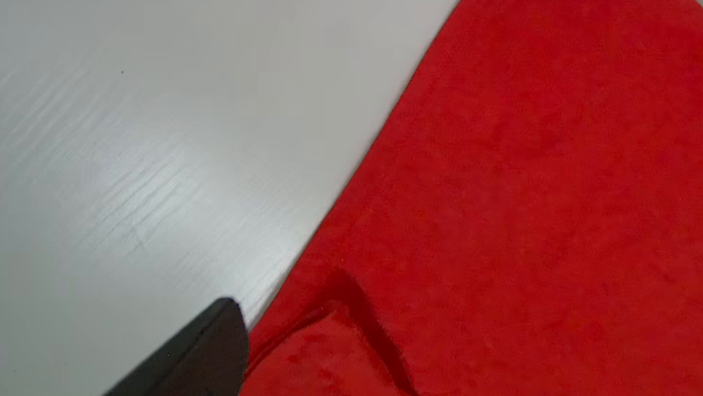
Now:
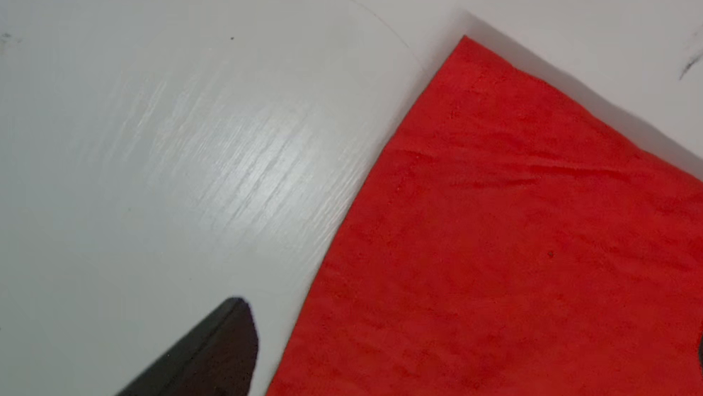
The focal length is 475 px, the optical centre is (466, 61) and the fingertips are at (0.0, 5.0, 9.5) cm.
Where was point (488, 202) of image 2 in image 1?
out of view
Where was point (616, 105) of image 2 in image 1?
out of view
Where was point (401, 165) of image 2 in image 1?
out of view
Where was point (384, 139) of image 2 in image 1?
out of view
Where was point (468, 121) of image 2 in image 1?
out of view
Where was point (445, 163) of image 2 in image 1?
out of view
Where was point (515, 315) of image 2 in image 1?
[571, 93]
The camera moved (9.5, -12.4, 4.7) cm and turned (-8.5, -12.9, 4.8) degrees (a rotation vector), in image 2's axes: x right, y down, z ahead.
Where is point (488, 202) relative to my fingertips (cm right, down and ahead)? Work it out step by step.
Match in image 1: out of view, so can't triangulate
Depth by eye: about 17.9 cm
Right of the camera: about 0.8 cm
Down from the camera: about 5.0 cm
Offset = (right, down, depth) - fingertips = (0.8, 5.0, 17.9) - (0.0, 5.0, 9.5) = (0.8, 0.0, 8.4) cm
Would closing now pinch that exact spot? no
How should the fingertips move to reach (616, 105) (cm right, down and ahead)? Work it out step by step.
Match in image 1: out of view, so can't triangulate
Depth by eye: about 17.2 cm
Right of the camera = (x - centre x) * depth / focal length = (616 - 466) * 17.2 / 475 = 5.4 cm
Down from the camera = (y - centre y) * depth / focal length = (105 - 61) * 17.2 / 475 = 1.6 cm
Offset = (right, down, depth) - fingertips = (5.4, 1.6, 17.2) - (0.0, 5.0, 9.5) = (5.4, -3.4, 7.7) cm
Would closing now pinch that exact spot? no
